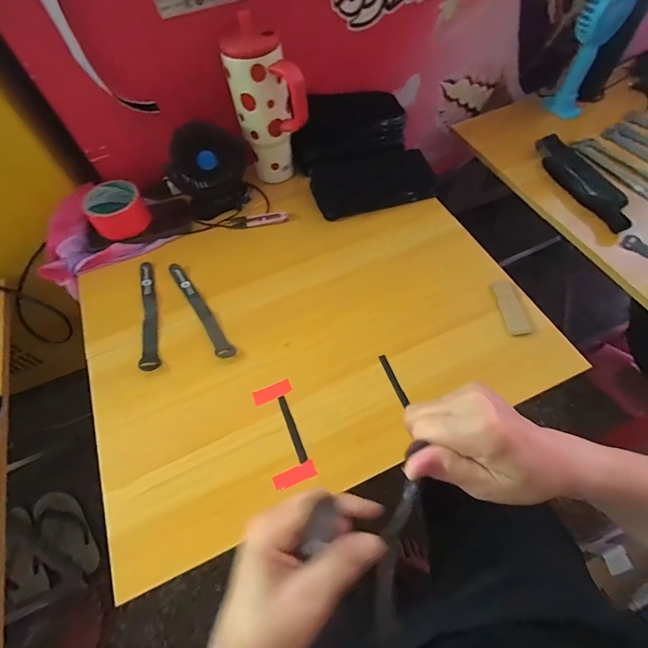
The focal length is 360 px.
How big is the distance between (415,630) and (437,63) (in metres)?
0.918

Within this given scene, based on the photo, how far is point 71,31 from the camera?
0.441 m

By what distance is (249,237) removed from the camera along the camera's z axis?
0.589 metres

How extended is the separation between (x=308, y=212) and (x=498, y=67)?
52.1 centimetres

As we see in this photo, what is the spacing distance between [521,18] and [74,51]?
29.50 inches

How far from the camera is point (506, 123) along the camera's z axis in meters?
0.760

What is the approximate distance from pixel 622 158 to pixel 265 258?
711 mm

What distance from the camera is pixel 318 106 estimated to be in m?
0.629

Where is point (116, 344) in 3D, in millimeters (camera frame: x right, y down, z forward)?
(-285, 29, 494)

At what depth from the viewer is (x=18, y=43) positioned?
467mm

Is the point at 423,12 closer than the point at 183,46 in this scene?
No

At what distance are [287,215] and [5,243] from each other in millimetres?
622

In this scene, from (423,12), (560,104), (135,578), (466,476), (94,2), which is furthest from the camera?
(560,104)

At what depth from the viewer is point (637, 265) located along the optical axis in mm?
590

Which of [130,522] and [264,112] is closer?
[130,522]

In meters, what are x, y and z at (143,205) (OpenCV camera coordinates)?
(-0.302, -0.197, 0.600)

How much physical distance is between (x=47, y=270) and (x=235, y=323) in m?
0.372

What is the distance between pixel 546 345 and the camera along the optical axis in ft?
1.537

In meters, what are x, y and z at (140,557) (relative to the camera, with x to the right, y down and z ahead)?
(-0.197, 0.251, 0.386)

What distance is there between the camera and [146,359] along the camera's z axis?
48.3 centimetres

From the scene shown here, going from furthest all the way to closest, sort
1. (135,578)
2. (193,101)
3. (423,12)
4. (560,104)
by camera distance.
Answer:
1. (560,104)
2. (423,12)
3. (193,101)
4. (135,578)

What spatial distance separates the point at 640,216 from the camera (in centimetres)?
66.6

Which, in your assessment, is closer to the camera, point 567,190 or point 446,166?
point 567,190
